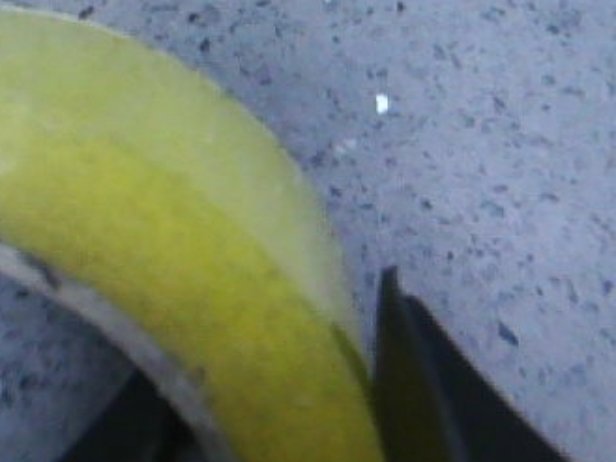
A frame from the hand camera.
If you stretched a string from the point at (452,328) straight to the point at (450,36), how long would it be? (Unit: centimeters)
Somewhere around 5.9 cm.
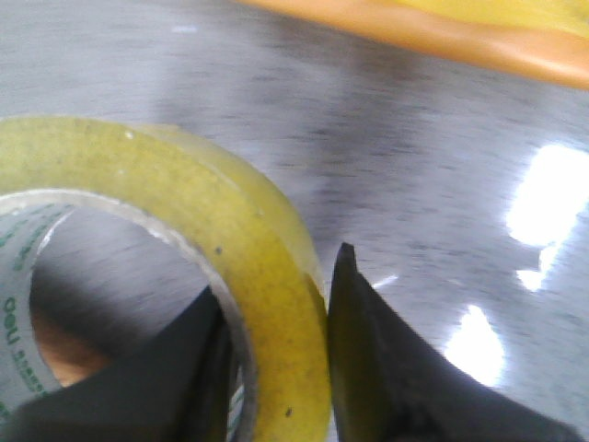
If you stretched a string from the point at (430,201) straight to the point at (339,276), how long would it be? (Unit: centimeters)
Somewhere around 10.1 cm.
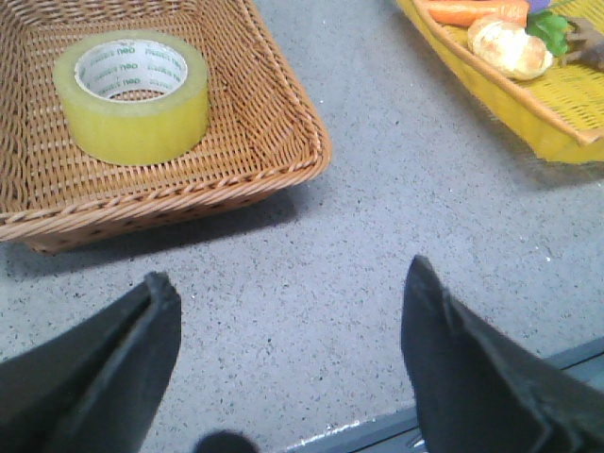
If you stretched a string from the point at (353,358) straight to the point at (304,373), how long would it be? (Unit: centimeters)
Somewhere around 3.4 cm.
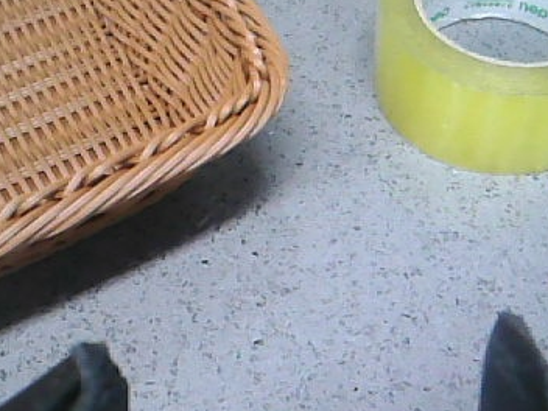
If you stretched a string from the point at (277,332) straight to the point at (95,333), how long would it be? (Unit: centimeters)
Somewhere around 6.7 cm.
